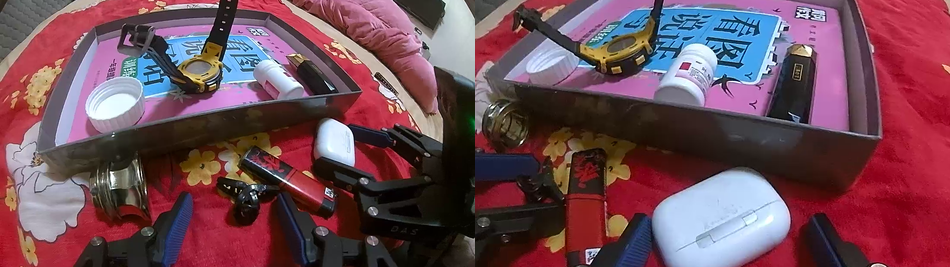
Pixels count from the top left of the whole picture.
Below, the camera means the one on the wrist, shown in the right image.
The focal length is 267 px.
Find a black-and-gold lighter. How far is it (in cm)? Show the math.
Position in the image: (796, 85)
Edges: (777, 79), (813, 86)
Apparent size = √((813 - 777)² + (86 - 79)²) = 37 px
Actual size ≈ 1.9 cm
Distance = focal length × actual size / apparent size = 267 × 1.9 / 37 = 13.7 cm
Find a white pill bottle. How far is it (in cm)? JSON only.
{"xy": [690, 76], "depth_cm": 13.0}
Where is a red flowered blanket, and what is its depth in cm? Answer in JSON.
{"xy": [931, 154], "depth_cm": 13.0}
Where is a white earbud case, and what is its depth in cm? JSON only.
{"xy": [720, 222], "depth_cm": 10.4}
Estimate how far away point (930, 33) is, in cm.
24.4
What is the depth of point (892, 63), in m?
0.186
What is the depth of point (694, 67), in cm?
13.5
